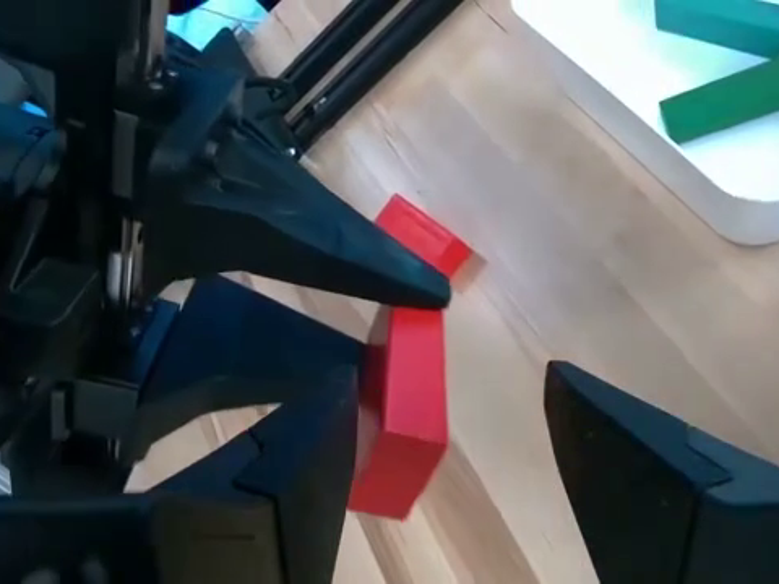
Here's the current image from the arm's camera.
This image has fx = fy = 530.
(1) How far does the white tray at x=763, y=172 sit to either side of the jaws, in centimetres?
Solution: 18.3 cm right
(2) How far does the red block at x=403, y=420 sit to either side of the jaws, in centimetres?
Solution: 1.1 cm left
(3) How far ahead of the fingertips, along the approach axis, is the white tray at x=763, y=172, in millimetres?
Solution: 193 mm
